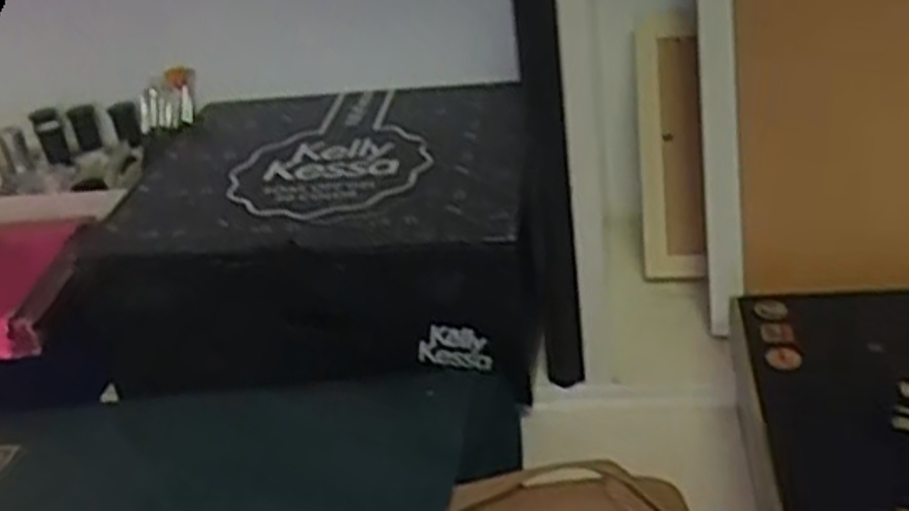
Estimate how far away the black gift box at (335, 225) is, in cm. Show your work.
Endpoints: (79, 256), (534, 256)
Physical size ≈ 35.2 cm
Size in pixels = 534 - 79 = 455 px
Focal length ≈ 1000 px
Distance from the camera = focal length * physical size / size in pixels = 1000 * 35.2 / 455 = 77.4 cm
